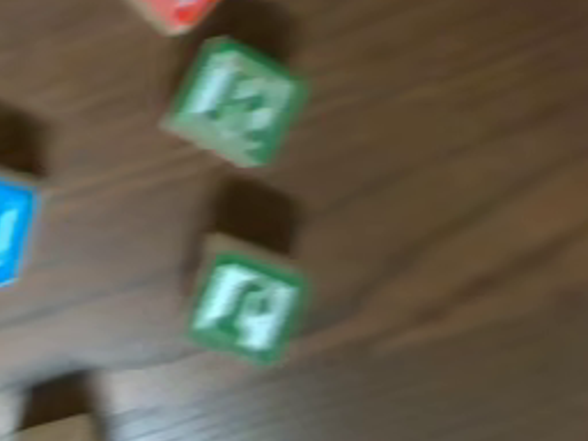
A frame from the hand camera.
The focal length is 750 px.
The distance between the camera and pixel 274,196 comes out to 10.2 inches.
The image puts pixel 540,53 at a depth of 10.7 inches.
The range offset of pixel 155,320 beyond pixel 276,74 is 1.3 inches.
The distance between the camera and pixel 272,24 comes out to 9.9 inches.
